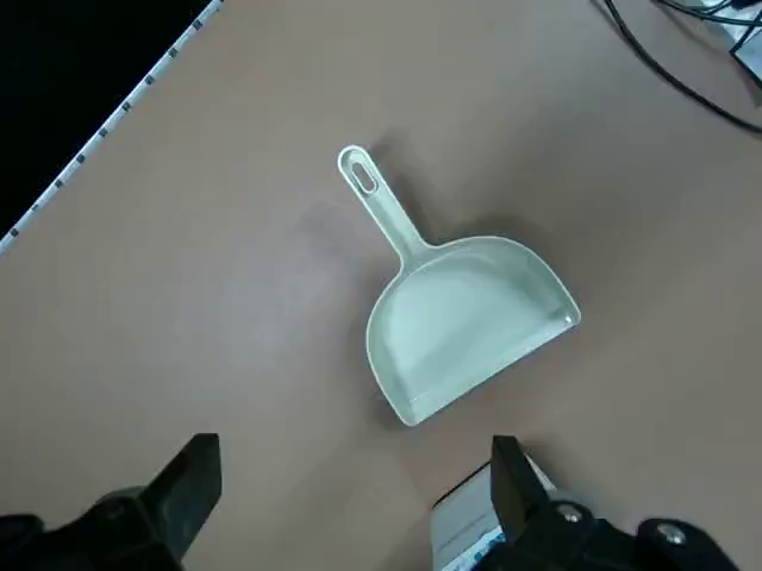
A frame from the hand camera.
object width the handle: 0.03 meters
the handle observed depth: 0.48 meters
